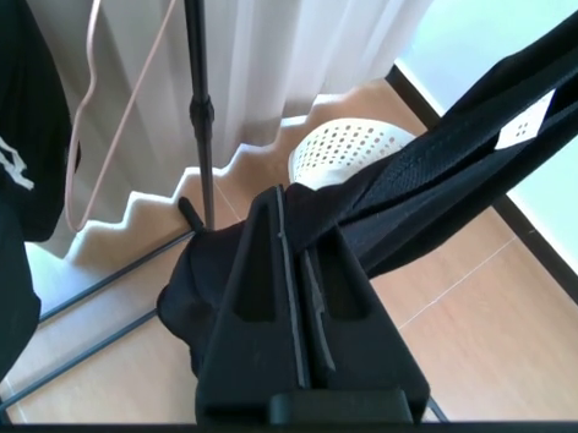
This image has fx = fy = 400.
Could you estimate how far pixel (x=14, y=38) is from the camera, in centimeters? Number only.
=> 41.7
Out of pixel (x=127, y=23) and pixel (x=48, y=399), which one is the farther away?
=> pixel (x=48, y=399)
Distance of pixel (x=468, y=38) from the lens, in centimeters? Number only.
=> 130.6
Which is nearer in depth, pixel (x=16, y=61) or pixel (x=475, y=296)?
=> pixel (x=16, y=61)
